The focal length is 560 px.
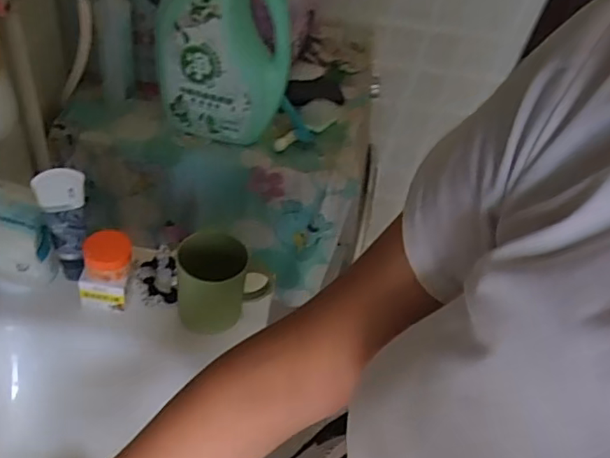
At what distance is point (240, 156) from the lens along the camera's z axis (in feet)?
3.200

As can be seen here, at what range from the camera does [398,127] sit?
1.540 metres

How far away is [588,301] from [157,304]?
0.582m

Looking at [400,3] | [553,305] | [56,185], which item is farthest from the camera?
[400,3]

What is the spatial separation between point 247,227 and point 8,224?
1.668 ft

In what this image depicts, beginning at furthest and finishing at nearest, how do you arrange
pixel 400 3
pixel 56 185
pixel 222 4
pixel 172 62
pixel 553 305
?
pixel 400 3 → pixel 172 62 → pixel 222 4 → pixel 56 185 → pixel 553 305

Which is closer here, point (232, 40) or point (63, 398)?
point (63, 398)

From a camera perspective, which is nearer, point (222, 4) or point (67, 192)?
point (67, 192)

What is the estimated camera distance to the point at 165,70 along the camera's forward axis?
95.4 cm

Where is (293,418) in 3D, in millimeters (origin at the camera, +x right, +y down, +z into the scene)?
(-10, 132, 379)

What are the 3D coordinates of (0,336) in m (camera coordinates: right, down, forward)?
(-0.377, 0.132, 0.630)

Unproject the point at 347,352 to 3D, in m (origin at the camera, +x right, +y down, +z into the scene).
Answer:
(0.024, 0.075, 0.338)

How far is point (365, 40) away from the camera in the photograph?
1.419 meters

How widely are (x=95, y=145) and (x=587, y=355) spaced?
3.054 feet

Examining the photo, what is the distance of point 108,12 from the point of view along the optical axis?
0.962 metres

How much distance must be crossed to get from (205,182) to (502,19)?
80.4 centimetres

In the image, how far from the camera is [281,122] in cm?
106.1

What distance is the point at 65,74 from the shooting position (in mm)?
1054

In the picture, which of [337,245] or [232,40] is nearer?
[232,40]

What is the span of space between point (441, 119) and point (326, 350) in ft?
4.219

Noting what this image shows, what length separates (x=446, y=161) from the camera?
0.964 feet

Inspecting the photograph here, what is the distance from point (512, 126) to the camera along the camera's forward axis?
25.0 cm

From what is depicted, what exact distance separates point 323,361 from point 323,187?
2.142ft
